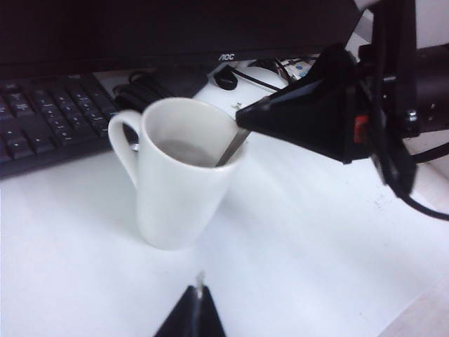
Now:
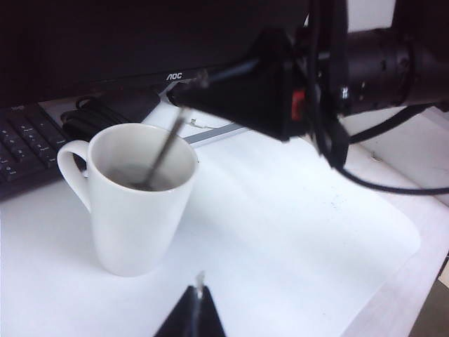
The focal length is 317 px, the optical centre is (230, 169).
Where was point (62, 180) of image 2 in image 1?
[111, 150]
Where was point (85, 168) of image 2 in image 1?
[134, 140]
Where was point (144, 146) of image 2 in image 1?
[195, 122]
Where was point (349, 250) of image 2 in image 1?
[390, 254]
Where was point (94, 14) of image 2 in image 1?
out of view
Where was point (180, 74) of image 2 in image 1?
[232, 55]
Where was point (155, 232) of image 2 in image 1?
[197, 208]
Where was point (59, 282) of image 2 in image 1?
[101, 246]
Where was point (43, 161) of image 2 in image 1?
[96, 130]
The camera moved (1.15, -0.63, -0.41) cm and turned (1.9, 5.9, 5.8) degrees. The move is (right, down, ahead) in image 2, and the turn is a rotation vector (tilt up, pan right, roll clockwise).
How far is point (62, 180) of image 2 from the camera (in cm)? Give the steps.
Match in image 1: (111, 150)
Lens distortion: small
Corrected for the turn = (111, 150) rotated by (-1.9, -5.9, -5.8) degrees = (71, 174)
Disparity in x = 71 - 62 = 9 px, too small to triangulate
Estimated depth ≈ 35.7 cm
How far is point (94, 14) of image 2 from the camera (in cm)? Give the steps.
Match in image 1: out of view, so can't triangulate
Estimated depth ≈ 29.9 cm
